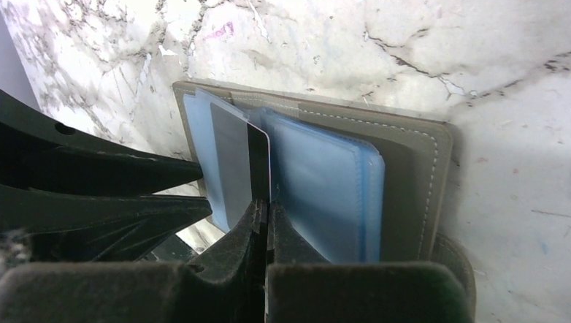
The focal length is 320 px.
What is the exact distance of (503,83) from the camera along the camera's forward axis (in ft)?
0.28

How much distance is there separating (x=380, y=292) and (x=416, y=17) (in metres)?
0.09

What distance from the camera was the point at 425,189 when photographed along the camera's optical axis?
0.10 metres

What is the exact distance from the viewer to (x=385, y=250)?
0.12 m

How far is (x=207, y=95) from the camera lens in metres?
0.17

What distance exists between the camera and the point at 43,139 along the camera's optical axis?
14.9cm

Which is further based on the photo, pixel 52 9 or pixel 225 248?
pixel 52 9

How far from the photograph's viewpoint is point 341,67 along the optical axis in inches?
4.57

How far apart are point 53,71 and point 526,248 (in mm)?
495

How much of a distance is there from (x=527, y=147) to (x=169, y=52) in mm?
184

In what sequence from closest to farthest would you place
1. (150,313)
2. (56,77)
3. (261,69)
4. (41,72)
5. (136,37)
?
(150,313) < (261,69) < (136,37) < (56,77) < (41,72)

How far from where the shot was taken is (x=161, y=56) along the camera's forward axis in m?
0.20

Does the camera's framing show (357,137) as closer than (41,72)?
Yes

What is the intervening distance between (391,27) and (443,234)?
0.237 ft

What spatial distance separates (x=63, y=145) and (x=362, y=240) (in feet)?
0.49

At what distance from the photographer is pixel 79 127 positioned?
41.0 cm

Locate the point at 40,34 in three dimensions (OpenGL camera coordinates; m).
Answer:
(-0.294, 0.152, -0.374)

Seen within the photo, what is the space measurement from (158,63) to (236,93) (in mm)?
82

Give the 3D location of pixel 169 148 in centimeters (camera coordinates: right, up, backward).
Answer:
(-8.9, 1.0, -24.1)

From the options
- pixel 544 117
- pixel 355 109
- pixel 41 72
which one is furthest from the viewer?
pixel 41 72

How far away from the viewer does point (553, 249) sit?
0.09 meters

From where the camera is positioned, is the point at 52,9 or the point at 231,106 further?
the point at 52,9

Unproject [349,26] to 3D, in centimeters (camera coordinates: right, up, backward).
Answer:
(2.2, 4.6, -10.8)
